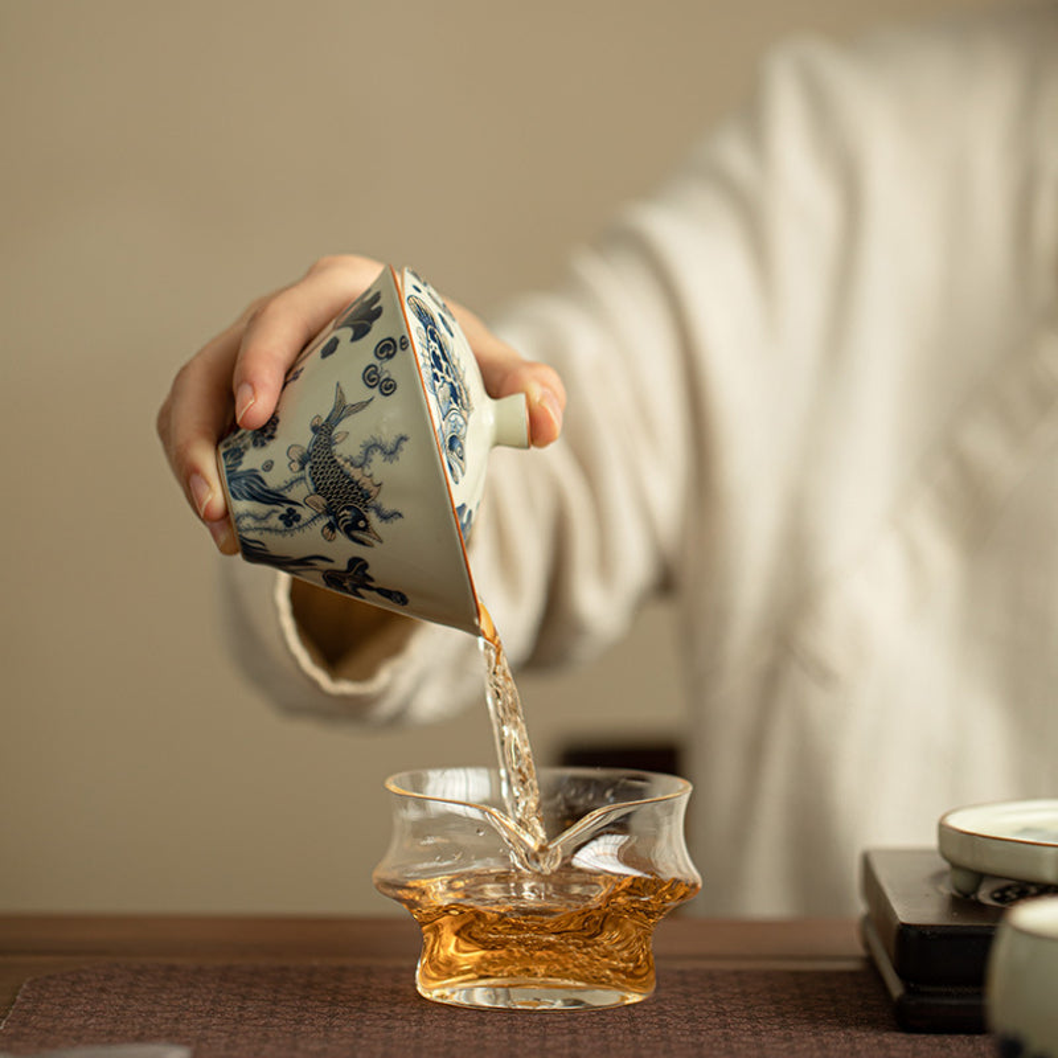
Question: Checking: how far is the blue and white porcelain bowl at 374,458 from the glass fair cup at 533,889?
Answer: 0.122 meters

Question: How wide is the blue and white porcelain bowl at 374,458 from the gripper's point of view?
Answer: 0.087 meters

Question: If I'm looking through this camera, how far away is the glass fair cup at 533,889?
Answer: 0.545 meters

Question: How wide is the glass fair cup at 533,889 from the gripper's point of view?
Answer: 0.087 meters

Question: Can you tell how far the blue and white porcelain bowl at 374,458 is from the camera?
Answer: 0.533 meters

